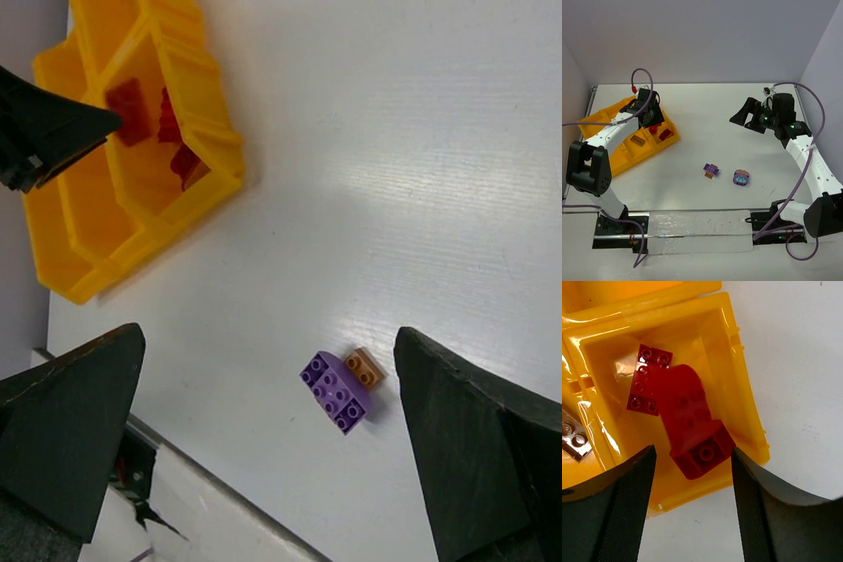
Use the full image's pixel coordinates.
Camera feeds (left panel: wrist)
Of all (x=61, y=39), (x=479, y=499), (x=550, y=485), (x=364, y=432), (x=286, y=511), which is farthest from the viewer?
(x=61, y=39)

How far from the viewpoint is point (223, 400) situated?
0.506 metres

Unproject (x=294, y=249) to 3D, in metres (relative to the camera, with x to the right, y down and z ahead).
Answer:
(0.012, -0.029, 0.431)

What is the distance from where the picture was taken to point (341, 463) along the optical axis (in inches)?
15.95

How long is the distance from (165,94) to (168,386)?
34.6cm

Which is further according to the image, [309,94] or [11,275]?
[11,275]

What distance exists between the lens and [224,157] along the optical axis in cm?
43.9

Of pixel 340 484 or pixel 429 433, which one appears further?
pixel 340 484

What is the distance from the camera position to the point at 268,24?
0.441 m

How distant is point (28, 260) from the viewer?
0.797m

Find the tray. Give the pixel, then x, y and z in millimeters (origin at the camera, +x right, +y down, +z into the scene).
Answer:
(87,252), at (-236, -35, 558)

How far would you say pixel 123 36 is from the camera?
0.549 m

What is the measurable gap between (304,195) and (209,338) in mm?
198

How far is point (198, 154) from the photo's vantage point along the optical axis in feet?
1.385

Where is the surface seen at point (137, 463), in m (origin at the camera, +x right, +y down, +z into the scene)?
(-0.189, 0.240, 0.605)

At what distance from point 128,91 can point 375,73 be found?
0.276m

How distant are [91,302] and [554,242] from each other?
0.619 metres

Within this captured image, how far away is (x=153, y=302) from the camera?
1.923 ft
